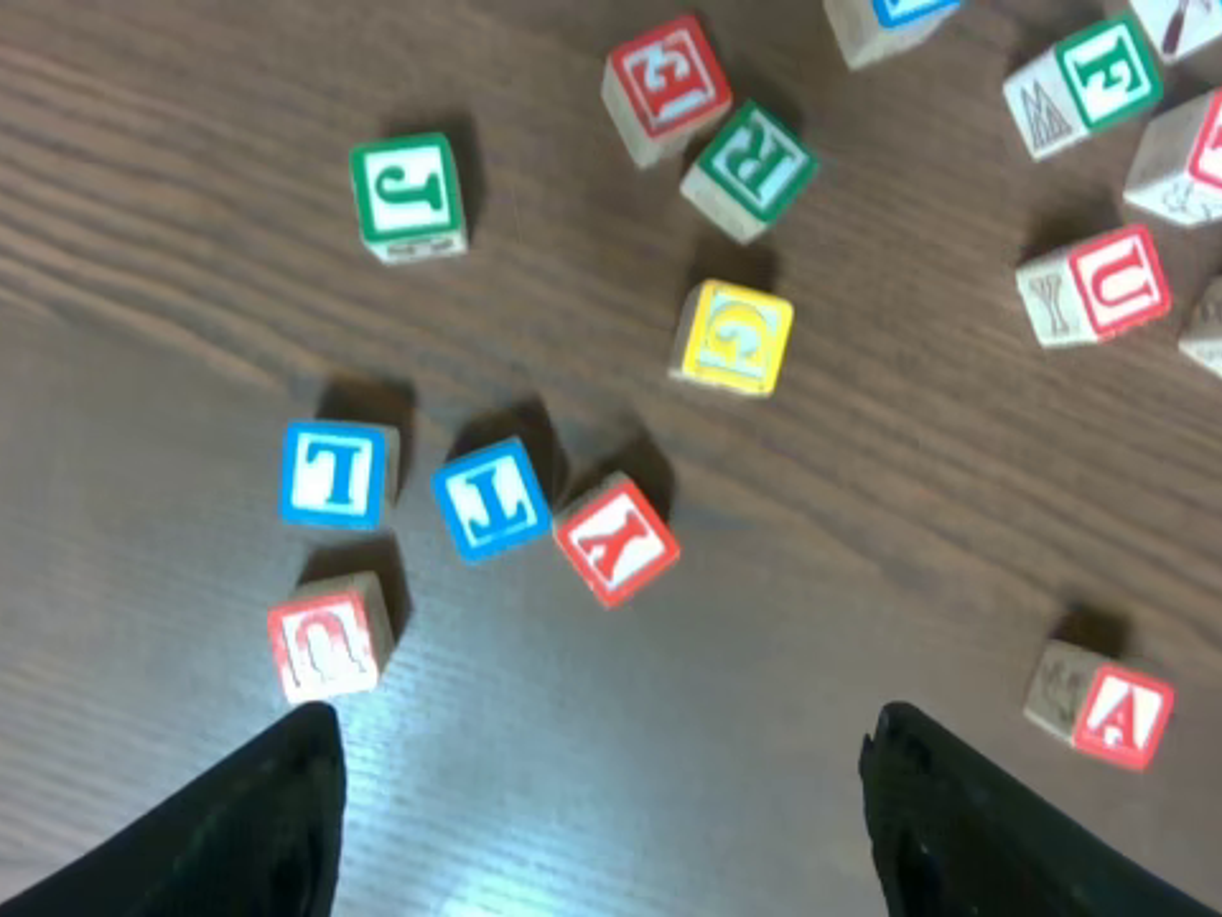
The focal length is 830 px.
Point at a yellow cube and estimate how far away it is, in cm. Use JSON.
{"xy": [737, 319], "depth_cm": 25.9}
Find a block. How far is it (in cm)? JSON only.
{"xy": [670, 98], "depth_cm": 25.2}
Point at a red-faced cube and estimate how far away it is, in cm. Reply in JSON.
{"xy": [612, 536], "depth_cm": 26.0}
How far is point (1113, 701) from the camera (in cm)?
27.7
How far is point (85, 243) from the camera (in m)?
0.271
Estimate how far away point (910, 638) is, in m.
0.302
